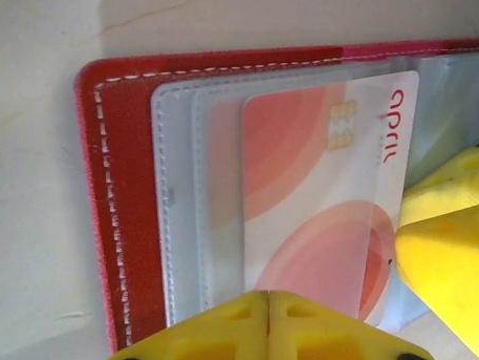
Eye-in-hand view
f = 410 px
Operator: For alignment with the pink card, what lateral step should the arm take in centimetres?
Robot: right by 1.4
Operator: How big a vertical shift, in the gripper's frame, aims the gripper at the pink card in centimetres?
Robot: up by 3.0
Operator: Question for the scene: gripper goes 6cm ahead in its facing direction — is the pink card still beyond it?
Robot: no
